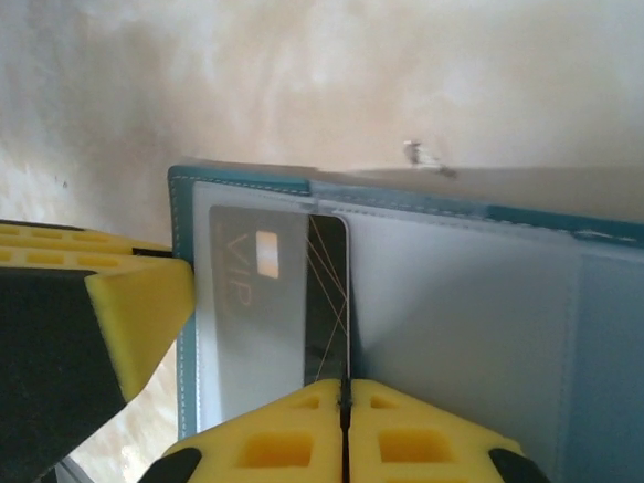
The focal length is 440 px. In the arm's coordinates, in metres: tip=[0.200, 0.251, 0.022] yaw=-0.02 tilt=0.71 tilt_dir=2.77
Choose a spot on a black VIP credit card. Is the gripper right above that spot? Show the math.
Black VIP credit card: pixel (329, 289)
Where the gripper would land: (375, 381)
Error right in the picture ≈ -0.012 m
Error up in the picture ≈ 0.021 m
Picture right, in the arm's axes = (cos(yaw), sin(yaw)) = (cos(-0.02), sin(-0.02)) = (1.000, -0.020)
Picture up, in the arm's axes = (-sin(yaw), cos(yaw)) = (0.020, 1.000)
Move = error right × picture right + error up × picture up = -0.012 × (1.000, -0.020) + 0.021 × (0.020, 1.000) = (-0.012, 0.021) m
Goal = tip + move = (0.200, 0.251) + (-0.012, 0.021) = (0.188, 0.272) m
Length of the move = √((-0.012)² + 0.021²) = 0.024 m
Lined up (within 0.02 m)? 0.024 ≥ 0.02, so no
